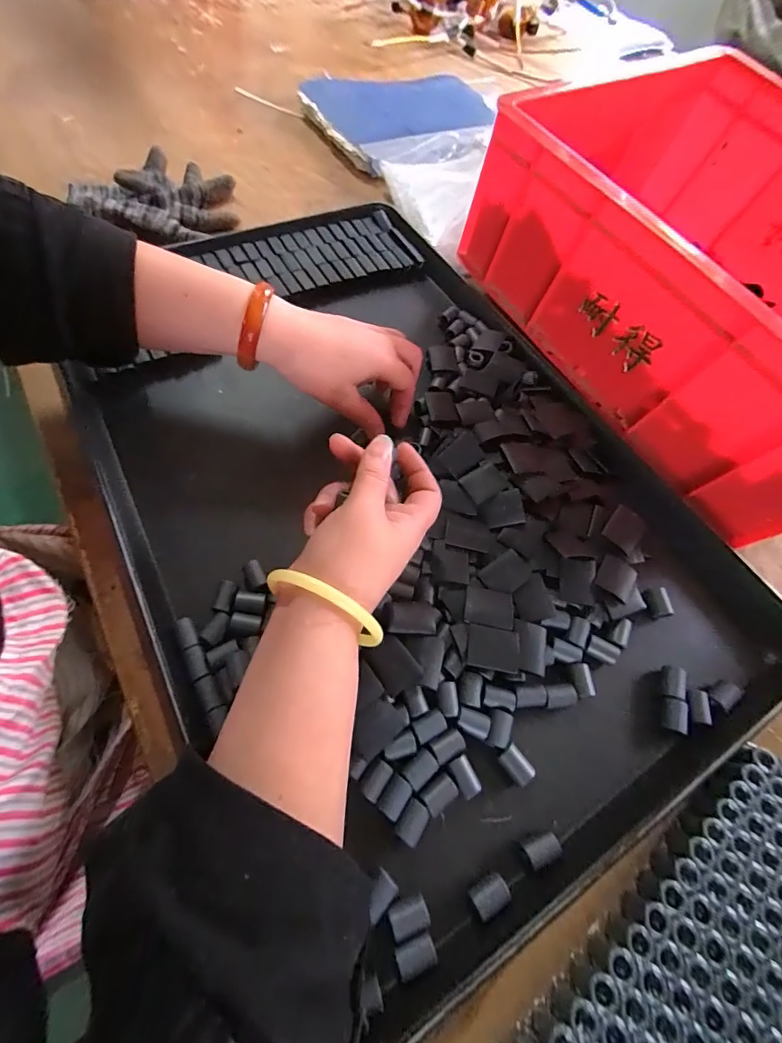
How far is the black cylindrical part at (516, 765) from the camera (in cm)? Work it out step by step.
Edges: (503, 750), (529, 783)
Physical size ~ 2.5 cm
Size in pixels = sqrt((529 - 503)**2 + (783 - 750)**2) = 42 px
Focal length ~ 450 px
Distance = focal length * physical size / size in pixels = 450 * 2.5 / 42 = 26.8 cm
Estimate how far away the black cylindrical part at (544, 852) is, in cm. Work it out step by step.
Edges: (525, 859), (559, 841)
Physical size ~ 2.2 cm
Size in pixels = sqrt((559 - 525)**2 + (859 - 841)**2) = 38 px
Distance = focal length * physical size / size in pixels = 450 * 2.2 / 38 = 26.1 cm
